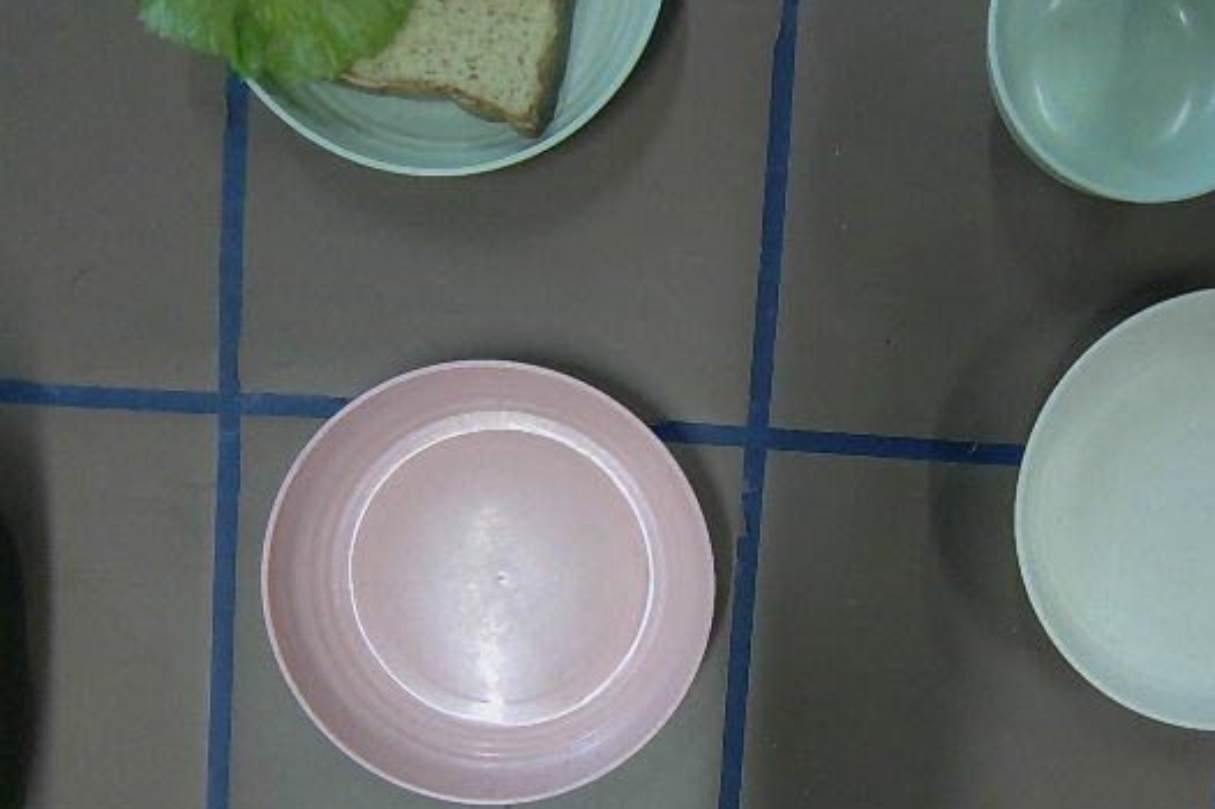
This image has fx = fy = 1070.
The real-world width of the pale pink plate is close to 20.6 cm.
